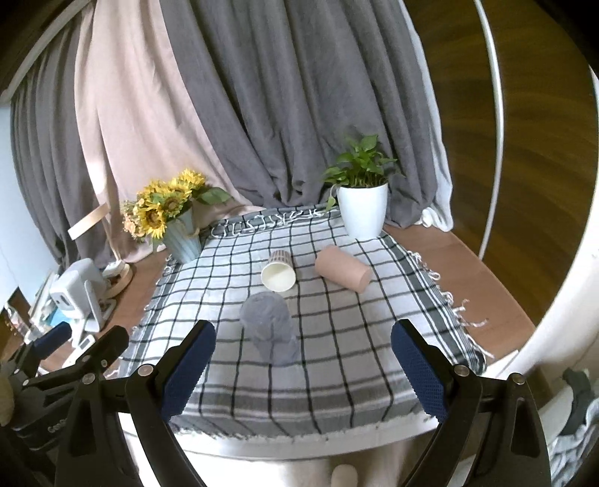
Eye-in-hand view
The depth of point (189, 389) is 76 millimeters.
distance from point (404, 387) to point (466, 351) is roughly 126 millimeters
The distance of point (342, 415) from point (189, 389) is about 278 millimeters.
